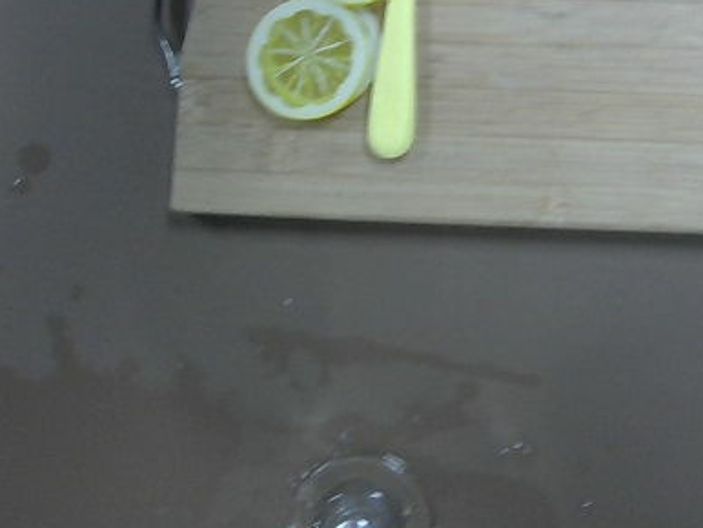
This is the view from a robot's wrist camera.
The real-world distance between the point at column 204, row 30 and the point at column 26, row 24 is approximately 101 millimeters.
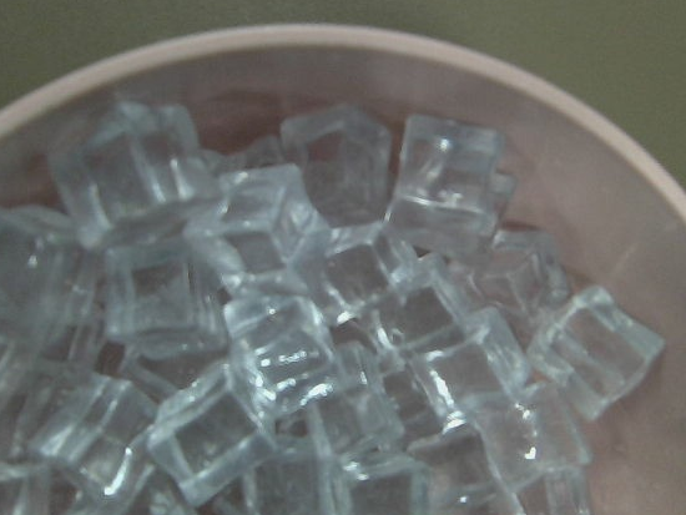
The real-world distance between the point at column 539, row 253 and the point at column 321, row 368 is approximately 66 millimeters.
